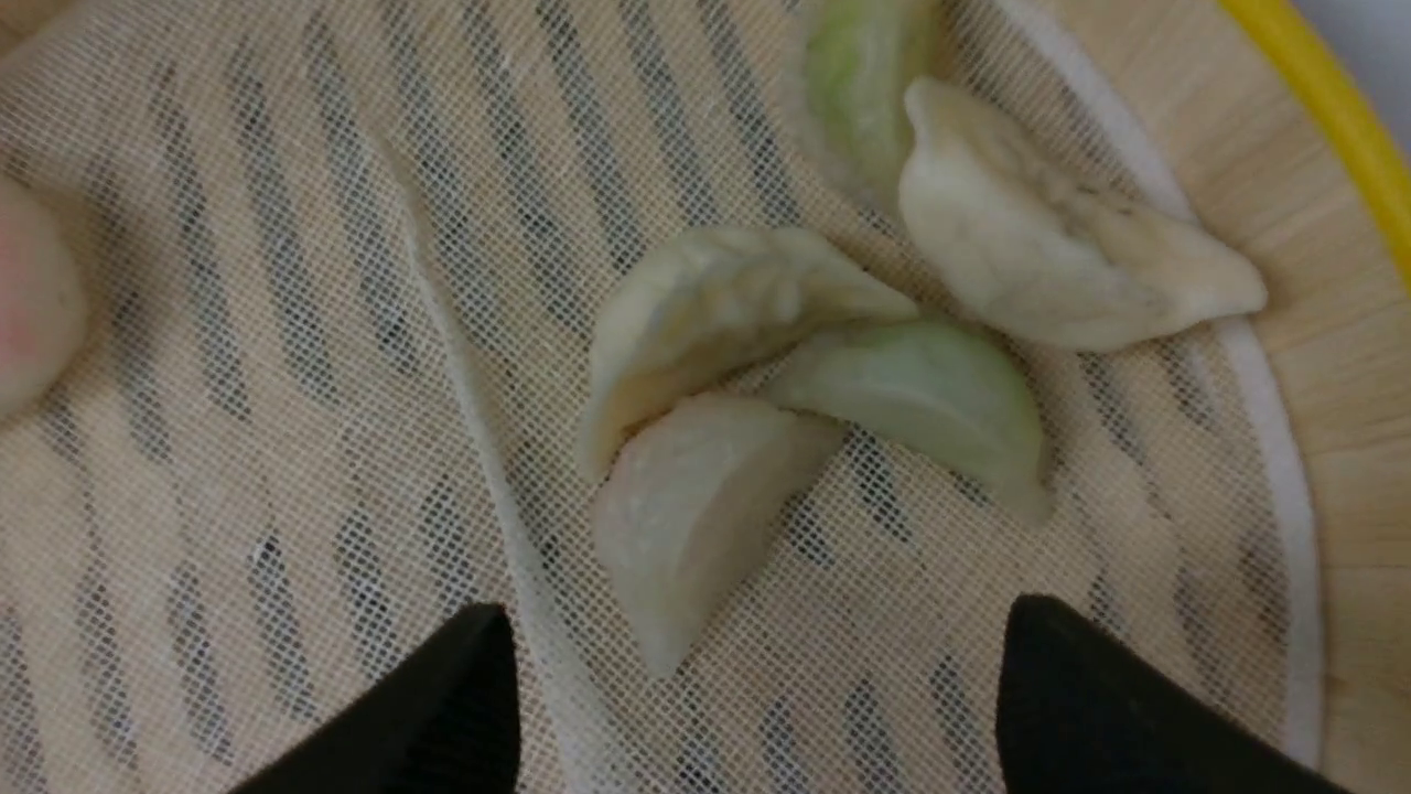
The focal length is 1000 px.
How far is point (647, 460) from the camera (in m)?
0.150
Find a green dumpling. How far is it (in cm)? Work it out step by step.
Position in the image: (916, 404)
Opposite edges: (811, 338), (1048, 446)
Apparent span = sqrt((1048 - 811)**2 + (446 - 338)**2) = 260 px
Actual span ~ 4.1 cm
Distance from the camera = focal length * actual span / apparent span = 1000 * 4.1 / 260 = 15.8 cm
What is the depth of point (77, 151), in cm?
16.4
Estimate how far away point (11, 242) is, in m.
0.145
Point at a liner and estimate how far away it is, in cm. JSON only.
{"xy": [276, 441], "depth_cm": 15.8}
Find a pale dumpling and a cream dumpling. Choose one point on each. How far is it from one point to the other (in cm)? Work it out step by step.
Pale dumpling: pixel (682, 518), depth ~ 14.7 cm
Cream dumpling: pixel (717, 321), depth ~ 15.1 cm
Offset across the image ~ 3.0 cm
Depth offset = 15.1 - 14.7 = 0.4 cm
Total distance = sqrt(offset across the image**2 + depth offset**2) = sqrt(3.0**2 + 0.4**2) = 3.0 cm
